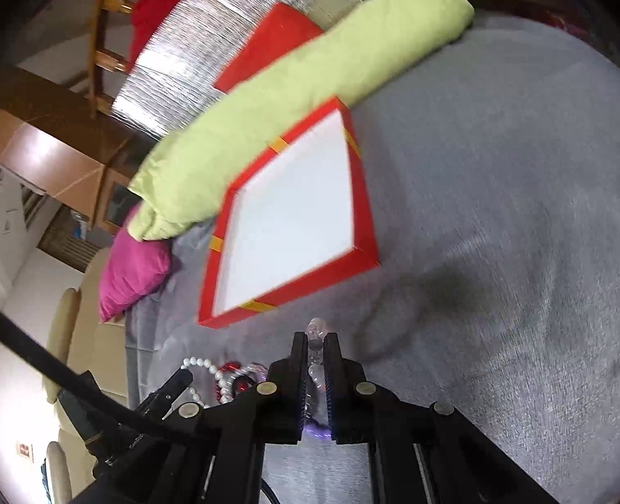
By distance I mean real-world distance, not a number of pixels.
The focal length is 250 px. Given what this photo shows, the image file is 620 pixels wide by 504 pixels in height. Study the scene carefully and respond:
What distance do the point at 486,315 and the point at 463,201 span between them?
3.12 inches

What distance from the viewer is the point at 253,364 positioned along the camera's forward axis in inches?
9.04

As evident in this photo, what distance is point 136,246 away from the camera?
1.944 ft

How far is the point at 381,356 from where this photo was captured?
0.474ft

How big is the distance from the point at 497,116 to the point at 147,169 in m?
0.685

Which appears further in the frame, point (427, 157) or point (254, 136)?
point (254, 136)

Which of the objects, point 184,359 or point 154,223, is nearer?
point 184,359

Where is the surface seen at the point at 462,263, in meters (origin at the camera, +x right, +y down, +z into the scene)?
(0.092, 0.005, 0.132)

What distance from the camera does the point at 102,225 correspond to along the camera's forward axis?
3.088ft

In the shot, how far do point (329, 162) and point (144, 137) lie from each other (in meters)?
1.055

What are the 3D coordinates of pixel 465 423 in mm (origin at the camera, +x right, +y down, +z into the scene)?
(46, 49, 51)

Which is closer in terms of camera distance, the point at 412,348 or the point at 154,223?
the point at 412,348

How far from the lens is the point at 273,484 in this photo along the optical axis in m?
0.149

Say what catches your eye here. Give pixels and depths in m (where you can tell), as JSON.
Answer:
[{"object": "clear pink bead bracelet", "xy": [317, 333]}, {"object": "red box", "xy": [214, 323], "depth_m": 0.297}, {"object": "white bead bracelet", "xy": [210, 374]}]

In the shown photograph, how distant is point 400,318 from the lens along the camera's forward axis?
0.147m

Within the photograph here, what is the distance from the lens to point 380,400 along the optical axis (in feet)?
0.217

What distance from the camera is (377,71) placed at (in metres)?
0.269

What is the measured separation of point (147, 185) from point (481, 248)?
2.111 ft
